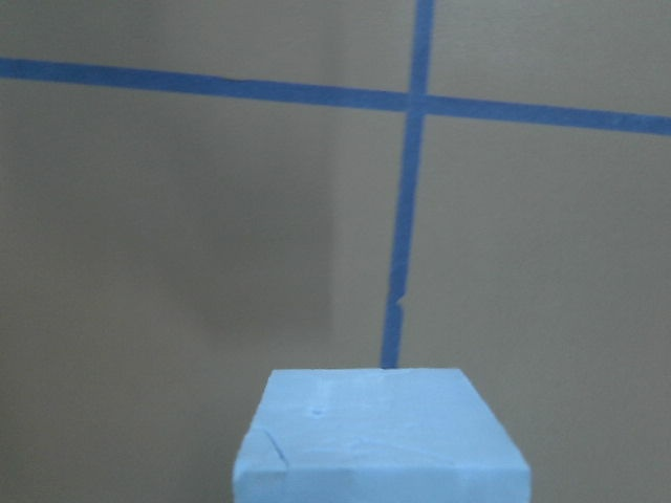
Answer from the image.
- Find the depth of pixel (9, 473). Answer in cm. A rough figure will do. Answer in a sentence.
- Pixel (9, 473) lies at roughly 26 cm from the camera.
- Camera-to-pixel (236, 245) range in cm? A rough figure will do. Answer in a sentence.
- In camera coordinates, pixel (236, 245) has a depth of 26 cm.
- Checking: how far is pixel (167, 66) from my camera right now in cm? A rough figure will do. Answer in a sentence.
- From the viewpoint of this photo, pixel (167, 66) is 25 cm away.
- What's the z-distance of pixel (493, 216) from the camera in cm? A rough figure will do. Answer in a sentence.
- The photo places pixel (493, 216) at a depth of 26 cm.
- Estimate depth: pixel (554, 377). Answer in cm. A rough figure will do. Answer in a sentence.
- The distance from the camera to pixel (554, 377) is 27 cm.
